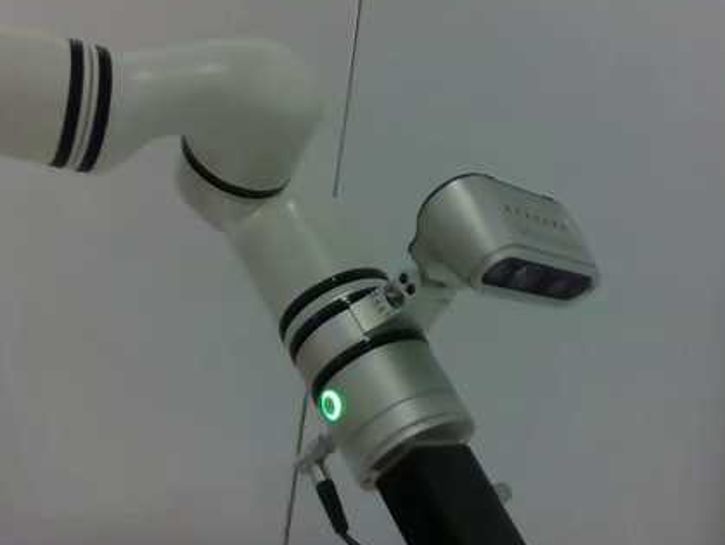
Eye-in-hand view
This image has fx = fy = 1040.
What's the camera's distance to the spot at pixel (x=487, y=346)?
About 29.3 in from the camera.
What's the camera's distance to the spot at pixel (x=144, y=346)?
About 27.8 in from the camera.
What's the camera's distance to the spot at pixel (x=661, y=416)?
About 30.2 in from the camera.
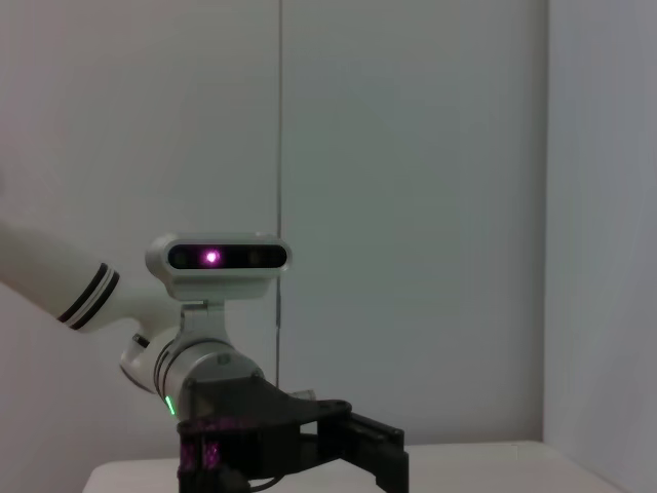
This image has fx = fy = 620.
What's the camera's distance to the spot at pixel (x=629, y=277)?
About 25.5 in from the camera.
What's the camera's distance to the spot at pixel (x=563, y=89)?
About 29.8 in from the camera.
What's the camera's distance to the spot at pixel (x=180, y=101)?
About 27.7 in from the camera.
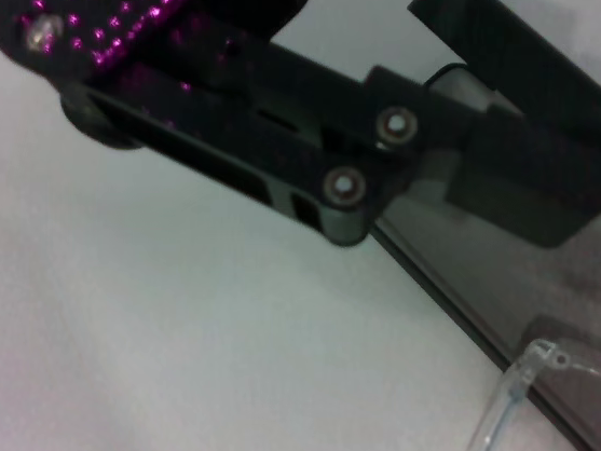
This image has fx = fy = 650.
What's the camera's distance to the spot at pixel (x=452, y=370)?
About 8.6 in from the camera.
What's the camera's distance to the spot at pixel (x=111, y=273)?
About 9.6 in from the camera.
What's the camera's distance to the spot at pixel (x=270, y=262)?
About 9.3 in from the camera.
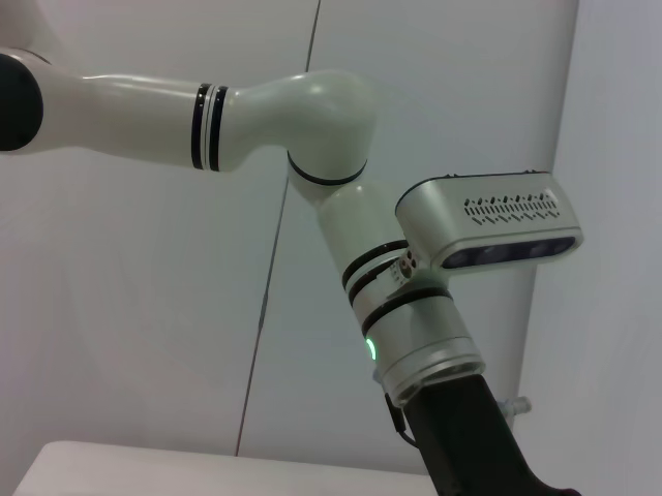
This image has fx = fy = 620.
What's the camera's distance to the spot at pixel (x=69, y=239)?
About 26.4 in from the camera.
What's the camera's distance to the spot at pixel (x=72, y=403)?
About 26.7 in from the camera.
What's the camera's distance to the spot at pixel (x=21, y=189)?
About 25.9 in from the camera.
